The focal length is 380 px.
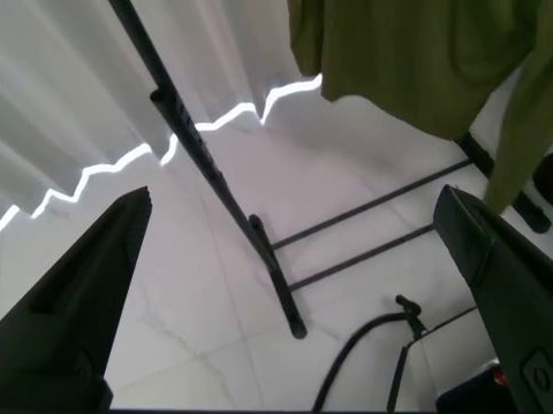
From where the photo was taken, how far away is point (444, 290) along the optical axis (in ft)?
3.321

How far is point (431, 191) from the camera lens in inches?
45.32

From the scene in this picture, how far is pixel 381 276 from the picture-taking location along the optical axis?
1.060 m

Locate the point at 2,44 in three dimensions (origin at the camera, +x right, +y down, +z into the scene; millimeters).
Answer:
(-740, -442, 970)

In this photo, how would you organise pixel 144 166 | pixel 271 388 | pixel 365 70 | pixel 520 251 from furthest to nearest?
pixel 144 166 > pixel 271 388 > pixel 365 70 > pixel 520 251

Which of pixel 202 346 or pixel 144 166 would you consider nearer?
pixel 202 346

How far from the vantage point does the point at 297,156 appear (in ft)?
4.296

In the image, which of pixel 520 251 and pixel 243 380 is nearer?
pixel 520 251

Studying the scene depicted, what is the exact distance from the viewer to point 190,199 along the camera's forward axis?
4.303 feet

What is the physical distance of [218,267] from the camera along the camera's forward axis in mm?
1164

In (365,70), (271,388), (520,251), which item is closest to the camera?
(520,251)

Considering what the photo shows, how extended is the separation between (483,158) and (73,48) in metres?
1.248

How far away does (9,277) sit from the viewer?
4.204 ft

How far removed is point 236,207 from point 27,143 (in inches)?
36.56

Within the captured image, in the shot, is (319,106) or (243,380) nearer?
(243,380)

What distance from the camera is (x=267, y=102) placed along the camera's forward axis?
4.701 ft

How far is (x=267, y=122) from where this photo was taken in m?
1.409

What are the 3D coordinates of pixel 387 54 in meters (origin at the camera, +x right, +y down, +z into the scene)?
(0.187, -0.257, 0.635)

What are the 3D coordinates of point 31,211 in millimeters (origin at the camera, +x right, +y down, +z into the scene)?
(-953, 16, 1405)

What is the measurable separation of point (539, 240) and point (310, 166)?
0.689 m

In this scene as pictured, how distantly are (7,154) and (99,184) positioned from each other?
1.033 feet

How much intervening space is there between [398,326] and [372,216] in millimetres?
329

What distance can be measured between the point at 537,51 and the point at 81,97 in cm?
120.4
